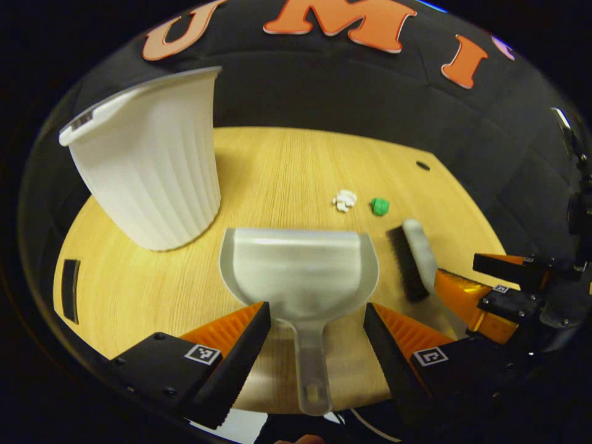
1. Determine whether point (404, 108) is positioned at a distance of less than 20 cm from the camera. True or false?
false
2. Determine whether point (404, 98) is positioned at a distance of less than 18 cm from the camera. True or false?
false
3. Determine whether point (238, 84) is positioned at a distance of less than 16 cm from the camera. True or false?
false
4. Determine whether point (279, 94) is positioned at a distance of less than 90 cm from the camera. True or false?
true
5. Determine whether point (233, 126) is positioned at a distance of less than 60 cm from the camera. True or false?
true
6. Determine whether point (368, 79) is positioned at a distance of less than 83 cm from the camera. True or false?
true
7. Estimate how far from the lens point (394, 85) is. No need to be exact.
It's 35 cm away.
